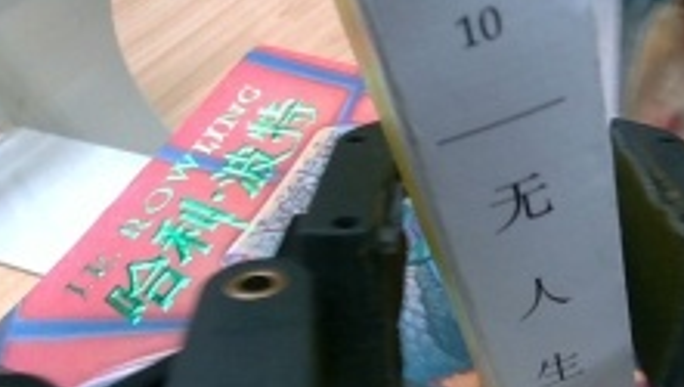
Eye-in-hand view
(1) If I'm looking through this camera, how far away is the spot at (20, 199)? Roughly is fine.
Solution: 36 centimetres
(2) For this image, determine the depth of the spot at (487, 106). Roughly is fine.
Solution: 7 centimetres
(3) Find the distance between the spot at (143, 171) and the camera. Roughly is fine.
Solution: 27 centimetres
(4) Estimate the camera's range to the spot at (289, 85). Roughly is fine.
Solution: 30 centimetres
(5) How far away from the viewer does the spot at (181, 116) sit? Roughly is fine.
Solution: 40 centimetres
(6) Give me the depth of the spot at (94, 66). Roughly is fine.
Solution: 35 centimetres
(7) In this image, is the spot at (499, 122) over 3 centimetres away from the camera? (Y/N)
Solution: Y
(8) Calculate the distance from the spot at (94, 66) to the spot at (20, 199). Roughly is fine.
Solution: 8 centimetres
